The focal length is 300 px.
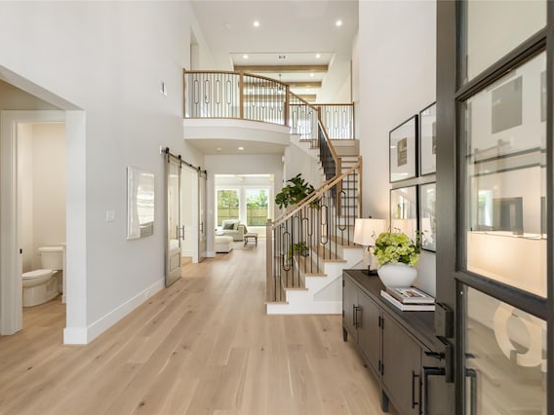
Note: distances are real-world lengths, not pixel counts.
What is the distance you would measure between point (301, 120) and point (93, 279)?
615cm

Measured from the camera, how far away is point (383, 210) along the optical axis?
345cm

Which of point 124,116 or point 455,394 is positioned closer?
point 455,394

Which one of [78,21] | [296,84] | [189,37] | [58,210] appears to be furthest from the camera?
[296,84]

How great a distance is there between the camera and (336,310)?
390cm

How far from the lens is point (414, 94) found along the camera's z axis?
2.70m

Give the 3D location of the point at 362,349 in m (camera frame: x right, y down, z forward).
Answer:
(0.68, 1.14, 2.42)

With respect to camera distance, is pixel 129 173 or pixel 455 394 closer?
pixel 455 394

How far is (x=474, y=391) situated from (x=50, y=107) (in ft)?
13.1

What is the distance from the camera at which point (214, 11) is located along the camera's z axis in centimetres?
696

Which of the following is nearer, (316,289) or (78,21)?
(78,21)

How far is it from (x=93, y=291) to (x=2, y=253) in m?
1.08

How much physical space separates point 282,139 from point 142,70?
3.37m

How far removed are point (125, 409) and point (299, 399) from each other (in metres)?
1.20

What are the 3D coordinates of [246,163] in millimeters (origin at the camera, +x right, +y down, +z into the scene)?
(-866, -1235, 8361)

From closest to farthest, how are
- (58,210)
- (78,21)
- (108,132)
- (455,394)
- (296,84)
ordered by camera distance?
(455,394) → (78,21) → (108,132) → (58,210) → (296,84)

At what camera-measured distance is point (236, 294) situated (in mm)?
4701

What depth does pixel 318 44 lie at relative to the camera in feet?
27.5

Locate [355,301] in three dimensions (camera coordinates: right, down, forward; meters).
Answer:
(0.70, 0.84, 2.69)

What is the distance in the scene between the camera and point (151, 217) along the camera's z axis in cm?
447

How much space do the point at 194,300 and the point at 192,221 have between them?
3.37 metres

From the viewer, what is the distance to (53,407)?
6.61 feet

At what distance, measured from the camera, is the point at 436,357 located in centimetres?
115
